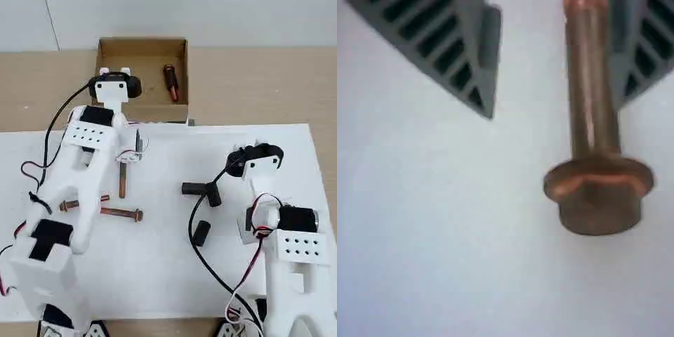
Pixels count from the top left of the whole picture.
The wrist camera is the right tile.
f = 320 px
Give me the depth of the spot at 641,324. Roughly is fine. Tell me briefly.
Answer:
Approximately 20 cm.
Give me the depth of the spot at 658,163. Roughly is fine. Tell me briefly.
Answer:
Approximately 18 cm.
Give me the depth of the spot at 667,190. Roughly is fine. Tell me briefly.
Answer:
Approximately 18 cm.
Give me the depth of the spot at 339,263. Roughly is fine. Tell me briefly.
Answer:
Approximately 19 cm.
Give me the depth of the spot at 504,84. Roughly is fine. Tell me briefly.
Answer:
Approximately 17 cm.
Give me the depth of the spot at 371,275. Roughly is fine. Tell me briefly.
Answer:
Approximately 19 cm.
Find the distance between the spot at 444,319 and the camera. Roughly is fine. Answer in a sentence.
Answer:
It's 20 cm away.
